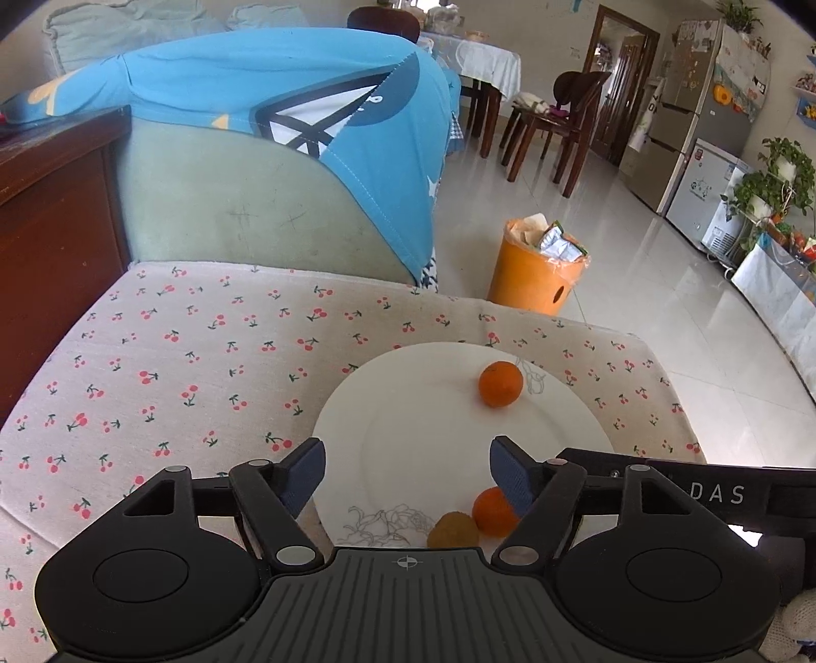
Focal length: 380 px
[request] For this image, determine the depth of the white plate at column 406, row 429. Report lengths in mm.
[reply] Around 247 millimeters.
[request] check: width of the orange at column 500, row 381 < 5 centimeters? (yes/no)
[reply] Yes.
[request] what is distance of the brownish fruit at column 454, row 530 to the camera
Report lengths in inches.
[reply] Close to 7 inches.
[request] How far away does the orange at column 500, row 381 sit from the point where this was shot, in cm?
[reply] Roughly 26 centimeters from the viewpoint.
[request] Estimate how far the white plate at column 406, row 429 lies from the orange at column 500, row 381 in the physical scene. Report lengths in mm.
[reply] 74 millimeters
